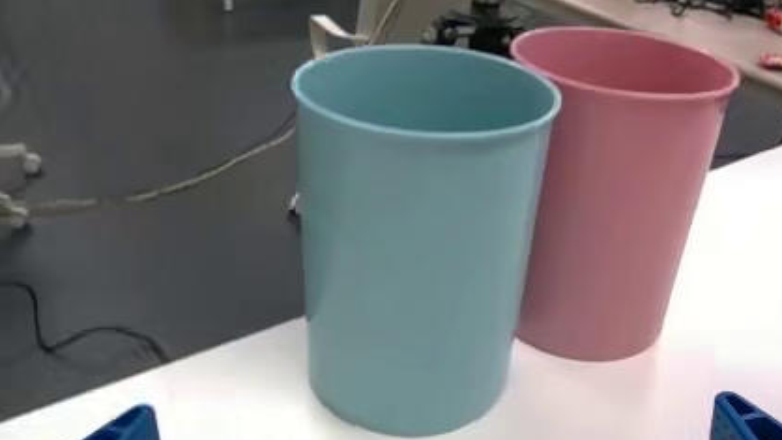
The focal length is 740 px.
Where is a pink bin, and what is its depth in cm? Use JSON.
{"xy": [622, 193], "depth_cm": 50.0}
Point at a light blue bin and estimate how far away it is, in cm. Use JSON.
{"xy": [419, 248], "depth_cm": 41.6}
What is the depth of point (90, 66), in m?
3.610
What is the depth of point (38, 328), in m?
1.843
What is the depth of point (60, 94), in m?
3.262
